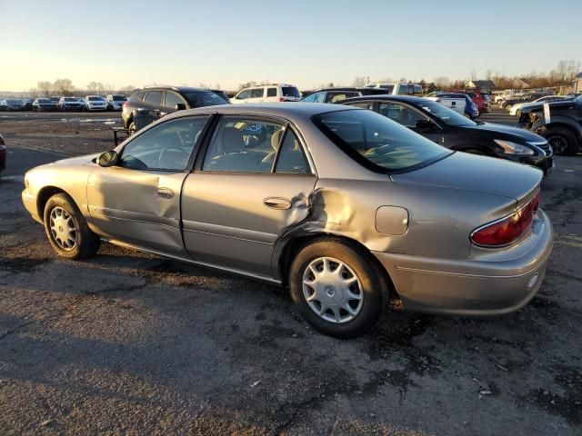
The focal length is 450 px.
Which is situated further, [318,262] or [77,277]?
[77,277]

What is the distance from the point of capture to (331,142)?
3068mm

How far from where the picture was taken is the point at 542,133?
1123 cm

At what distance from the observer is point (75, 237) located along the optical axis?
14.7ft

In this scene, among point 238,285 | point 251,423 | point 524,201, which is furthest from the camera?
point 238,285

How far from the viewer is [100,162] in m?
4.07

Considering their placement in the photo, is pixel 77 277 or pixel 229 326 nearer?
pixel 229 326

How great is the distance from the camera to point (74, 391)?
2574 mm

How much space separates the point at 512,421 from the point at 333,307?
3.96 ft

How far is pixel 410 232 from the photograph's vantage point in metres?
2.63

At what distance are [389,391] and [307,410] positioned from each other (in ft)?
1.58

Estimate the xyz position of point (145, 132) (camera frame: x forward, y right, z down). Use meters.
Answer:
(4.01, -1.30, -0.77)

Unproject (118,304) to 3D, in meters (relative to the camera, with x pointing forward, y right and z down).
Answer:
(3.63, -1.39, 0.70)

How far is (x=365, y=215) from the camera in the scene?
9.03 feet

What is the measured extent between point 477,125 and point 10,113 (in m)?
51.3

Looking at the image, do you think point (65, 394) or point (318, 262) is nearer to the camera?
point (65, 394)

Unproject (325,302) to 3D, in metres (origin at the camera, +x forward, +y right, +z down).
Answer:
(3.05, 0.23, 0.57)

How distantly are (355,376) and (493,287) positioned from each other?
0.94 metres

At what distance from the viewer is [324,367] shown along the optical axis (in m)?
2.74

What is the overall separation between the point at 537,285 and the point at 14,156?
13018mm

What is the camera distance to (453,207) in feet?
8.38

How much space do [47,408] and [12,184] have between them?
23.9 feet

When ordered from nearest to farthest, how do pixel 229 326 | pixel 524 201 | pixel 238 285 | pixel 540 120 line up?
pixel 524 201, pixel 229 326, pixel 238 285, pixel 540 120
